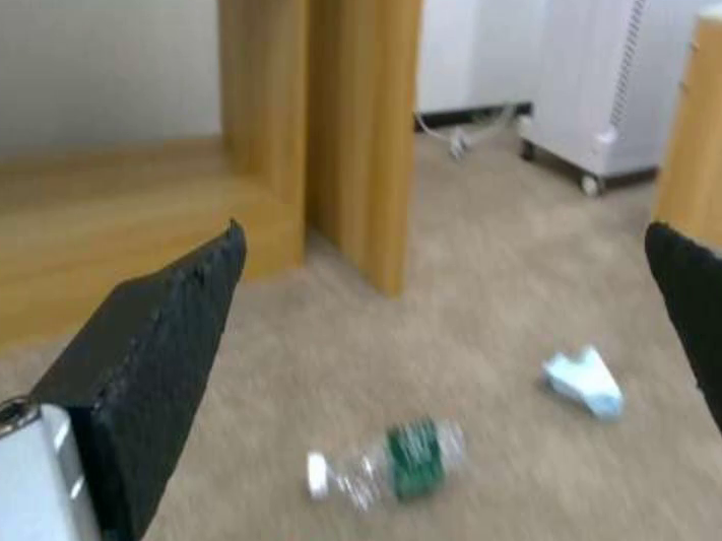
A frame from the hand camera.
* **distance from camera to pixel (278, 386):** 22 inches
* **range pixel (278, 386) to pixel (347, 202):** 11 inches
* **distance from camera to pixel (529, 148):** 50 inches
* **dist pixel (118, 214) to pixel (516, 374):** 22 inches
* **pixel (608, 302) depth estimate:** 30 inches
